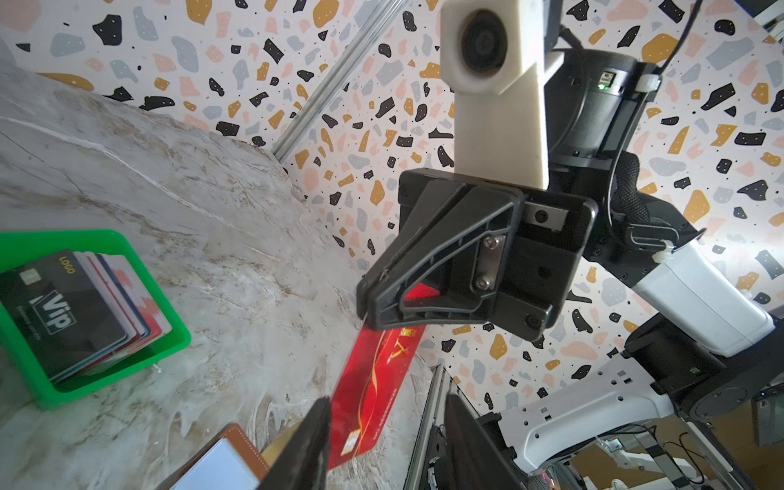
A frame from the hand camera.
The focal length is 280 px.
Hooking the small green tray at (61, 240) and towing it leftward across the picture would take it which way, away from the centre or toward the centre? away from the centre
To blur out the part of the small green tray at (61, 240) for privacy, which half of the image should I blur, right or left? left
